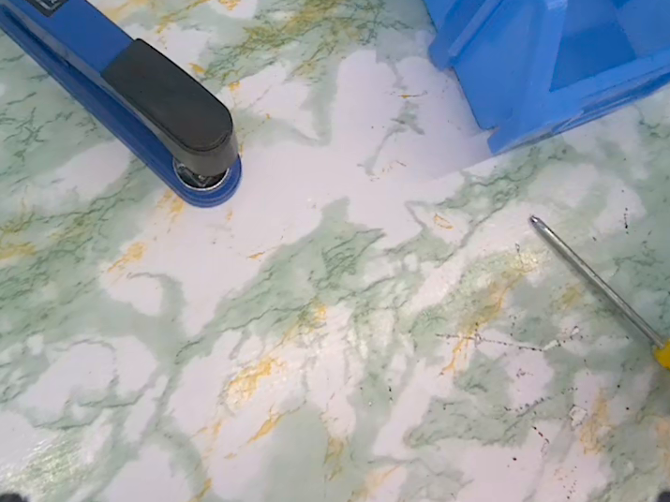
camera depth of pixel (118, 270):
0.312 metres
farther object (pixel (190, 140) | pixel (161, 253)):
Pixel (161, 253)
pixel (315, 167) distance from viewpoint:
0.342 metres
